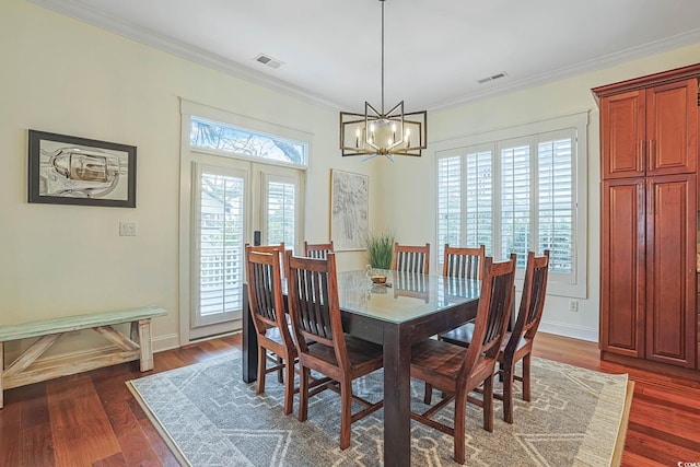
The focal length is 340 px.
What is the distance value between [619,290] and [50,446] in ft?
14.1

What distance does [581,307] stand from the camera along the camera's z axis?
12.4ft

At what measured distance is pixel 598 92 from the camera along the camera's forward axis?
10.4 feet

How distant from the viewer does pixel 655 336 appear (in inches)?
114

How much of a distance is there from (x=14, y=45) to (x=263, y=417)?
326 centimetres

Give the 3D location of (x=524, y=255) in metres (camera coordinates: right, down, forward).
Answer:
(2.11, 0.26, 4.14)

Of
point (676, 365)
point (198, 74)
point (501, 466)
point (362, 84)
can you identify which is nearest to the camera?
point (501, 466)

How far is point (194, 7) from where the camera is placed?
2768mm

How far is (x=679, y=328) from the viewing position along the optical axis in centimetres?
280

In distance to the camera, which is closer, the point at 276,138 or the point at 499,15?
the point at 499,15

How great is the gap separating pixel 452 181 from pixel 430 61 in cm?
169

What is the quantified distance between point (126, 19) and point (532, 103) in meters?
4.29

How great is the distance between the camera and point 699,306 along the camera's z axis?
2.75 metres

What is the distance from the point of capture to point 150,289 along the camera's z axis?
10.6ft

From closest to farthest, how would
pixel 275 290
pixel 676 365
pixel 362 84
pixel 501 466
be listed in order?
pixel 501 466 → pixel 275 290 → pixel 676 365 → pixel 362 84

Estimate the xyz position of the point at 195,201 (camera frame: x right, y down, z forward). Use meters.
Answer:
(-1.61, -0.33, 3.57)

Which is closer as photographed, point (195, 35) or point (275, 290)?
point (275, 290)

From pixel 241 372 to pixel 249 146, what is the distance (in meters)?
2.52

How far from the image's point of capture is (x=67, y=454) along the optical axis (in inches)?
70.6

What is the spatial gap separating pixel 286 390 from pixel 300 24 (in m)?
2.94

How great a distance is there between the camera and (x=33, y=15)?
8.69 feet

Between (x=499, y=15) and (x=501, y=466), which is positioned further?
(x=499, y=15)

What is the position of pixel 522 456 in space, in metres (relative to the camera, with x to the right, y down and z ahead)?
(0.89, 1.15, 1.77)
